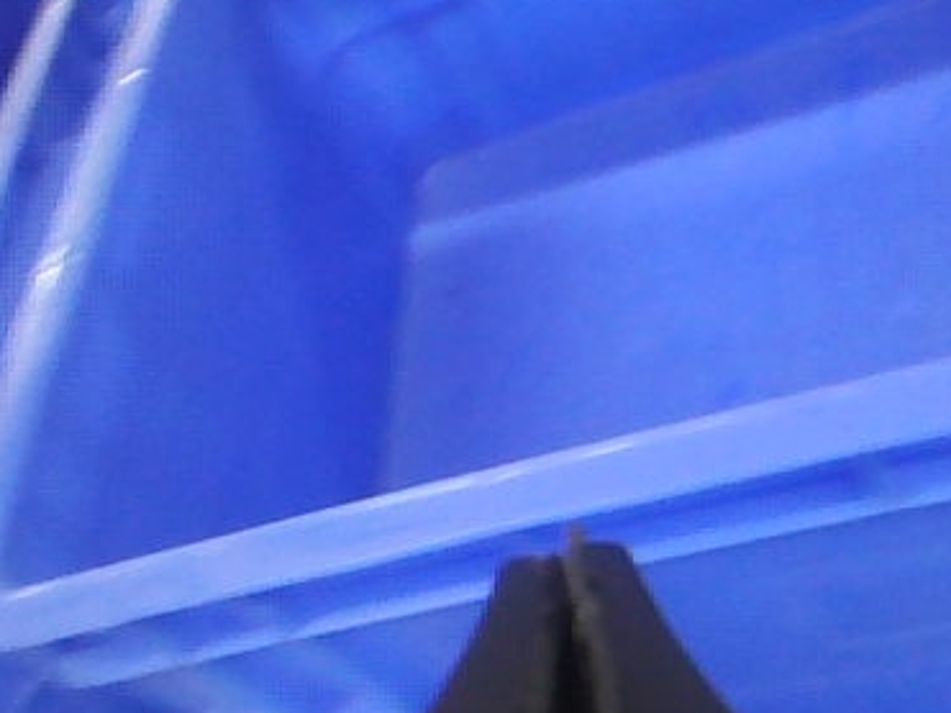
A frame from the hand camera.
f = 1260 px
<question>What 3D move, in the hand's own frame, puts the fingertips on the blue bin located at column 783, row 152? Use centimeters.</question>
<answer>Move 8.9 cm right, 4.9 cm down and 39.0 cm forward.</answer>
